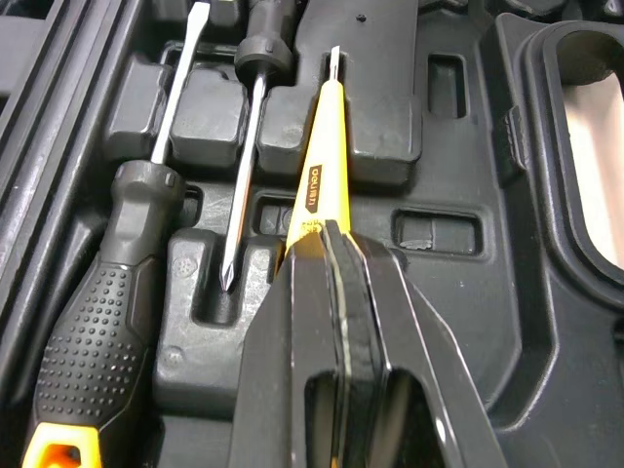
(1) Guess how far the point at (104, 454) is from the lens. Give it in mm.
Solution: 86
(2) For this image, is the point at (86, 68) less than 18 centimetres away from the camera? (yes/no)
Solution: Yes
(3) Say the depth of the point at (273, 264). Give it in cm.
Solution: 10.7
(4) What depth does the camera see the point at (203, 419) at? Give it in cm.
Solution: 9.9
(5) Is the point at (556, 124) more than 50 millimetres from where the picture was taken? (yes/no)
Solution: Yes
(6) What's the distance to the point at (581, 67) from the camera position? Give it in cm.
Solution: 13.8
